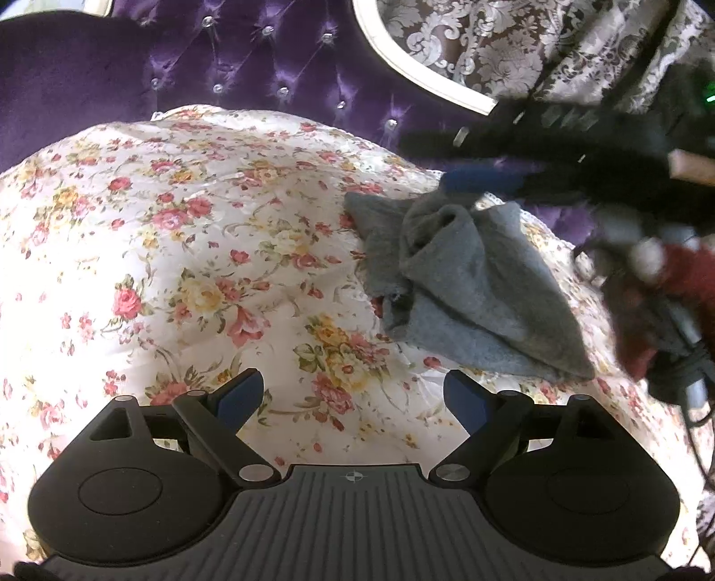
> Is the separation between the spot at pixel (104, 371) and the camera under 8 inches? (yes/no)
yes
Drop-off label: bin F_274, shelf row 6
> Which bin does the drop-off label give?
The label gives bin F_274.
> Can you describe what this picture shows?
A crumpled grey cloth lies on a flower-patterned bed cover in front of a purple tufted headboard, with a black gripper at the bottom and a blurry dark device at the right.
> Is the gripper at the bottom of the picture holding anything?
No, its two black fingers are apart with nothing held between them.
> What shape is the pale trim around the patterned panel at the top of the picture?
The pale trim is curved.
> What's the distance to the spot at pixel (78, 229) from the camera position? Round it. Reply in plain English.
About 7 inches from the camera.
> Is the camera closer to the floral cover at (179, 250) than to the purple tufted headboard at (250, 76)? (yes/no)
yes
